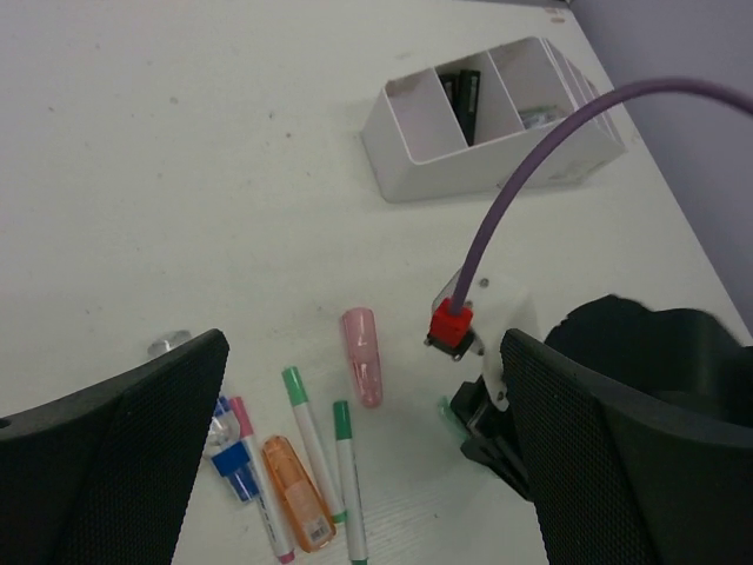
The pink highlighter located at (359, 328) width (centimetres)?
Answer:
2.5 centimetres
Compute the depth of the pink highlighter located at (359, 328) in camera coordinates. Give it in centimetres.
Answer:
39.6 centimetres
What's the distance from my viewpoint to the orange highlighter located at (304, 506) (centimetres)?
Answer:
33.1 centimetres
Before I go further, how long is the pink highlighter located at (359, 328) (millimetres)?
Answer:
84 millimetres
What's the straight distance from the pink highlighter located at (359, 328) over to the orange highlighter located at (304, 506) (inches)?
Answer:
5.7 inches
